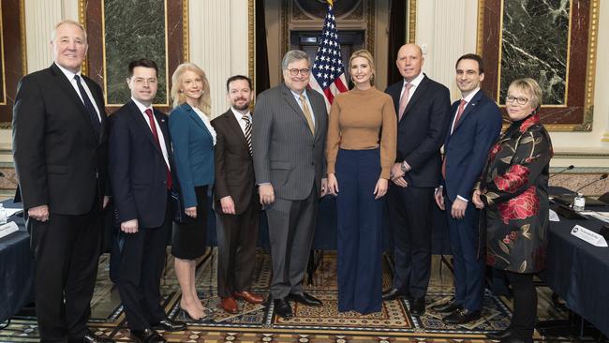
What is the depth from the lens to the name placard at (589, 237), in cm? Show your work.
Edge pixels: (571, 228), (608, 246)
True size parallel to the image plane ≈ 20.4 cm
Size in the image = √((608 − 571)² + (246 − 228)²) = 41 px
Focal length ≈ 500 px
Depth = focal length × true size / size in the image = 500 × 20.4 / 41 = 248.8 cm
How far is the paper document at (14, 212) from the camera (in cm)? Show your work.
Edge pixels: (5, 211), (23, 211)
True size parallel to the image plane ≈ 11.0 cm
Size in the image = 23 − 5 = 18 px
Depth = focal length × true size / size in the image = 500 × 11.0 / 18 = 305.6 cm
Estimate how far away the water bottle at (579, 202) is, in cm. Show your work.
Edge pixels: (579, 193), (579, 211)
True size parallel to the image plane ≈ 11.7 cm
Size in the image = 211 − 193 = 18 px
Depth = focal length × true size / size in the image = 500 × 11.7 / 18 = 325.0 cm
